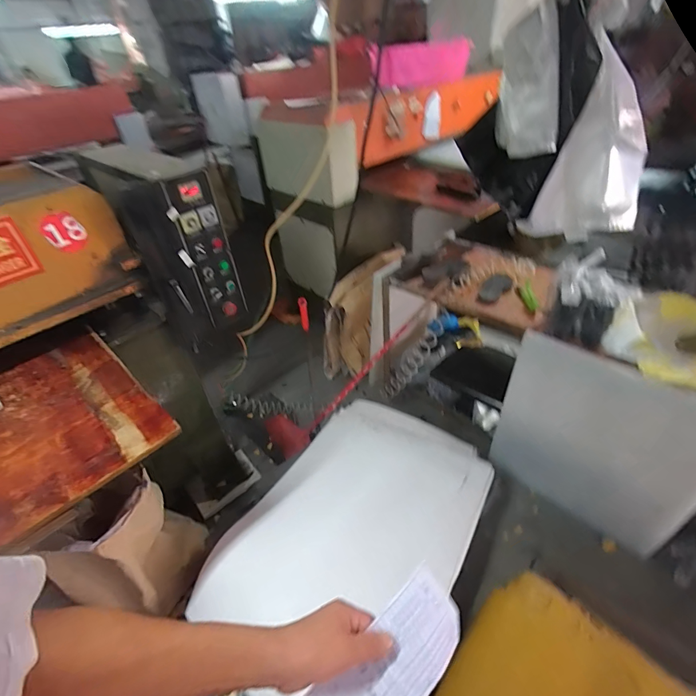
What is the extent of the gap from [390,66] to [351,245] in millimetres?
1135

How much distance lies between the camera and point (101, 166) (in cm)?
129.3

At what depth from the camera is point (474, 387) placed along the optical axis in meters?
1.72

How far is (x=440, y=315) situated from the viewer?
6.432ft

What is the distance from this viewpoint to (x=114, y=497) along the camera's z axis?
117.5 cm

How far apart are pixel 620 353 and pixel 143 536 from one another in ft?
4.99

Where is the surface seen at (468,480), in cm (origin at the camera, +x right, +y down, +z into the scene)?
(42.1, 46.3, 132.5)

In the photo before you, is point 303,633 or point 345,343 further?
point 345,343

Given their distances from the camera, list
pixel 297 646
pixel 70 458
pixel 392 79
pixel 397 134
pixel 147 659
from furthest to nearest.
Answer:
pixel 392 79 → pixel 397 134 → pixel 70 458 → pixel 297 646 → pixel 147 659

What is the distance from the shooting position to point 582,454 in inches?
53.78

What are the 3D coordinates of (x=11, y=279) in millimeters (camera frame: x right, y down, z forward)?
(-818, -168, 923)

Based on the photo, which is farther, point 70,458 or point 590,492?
point 590,492

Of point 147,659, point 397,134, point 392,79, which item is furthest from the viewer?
point 392,79

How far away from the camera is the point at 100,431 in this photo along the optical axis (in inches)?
32.31

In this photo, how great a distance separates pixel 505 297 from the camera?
4.744 feet

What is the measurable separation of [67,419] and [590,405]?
4.949 ft

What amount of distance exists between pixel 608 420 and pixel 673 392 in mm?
235

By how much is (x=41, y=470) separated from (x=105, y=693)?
0.58 metres

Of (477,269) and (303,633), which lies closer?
(303,633)

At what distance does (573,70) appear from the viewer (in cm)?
84.8

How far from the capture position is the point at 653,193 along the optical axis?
215.2 cm

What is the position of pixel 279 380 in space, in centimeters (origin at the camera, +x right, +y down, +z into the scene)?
(-41.2, 19.7, 226.7)

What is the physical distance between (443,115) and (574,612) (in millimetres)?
2228
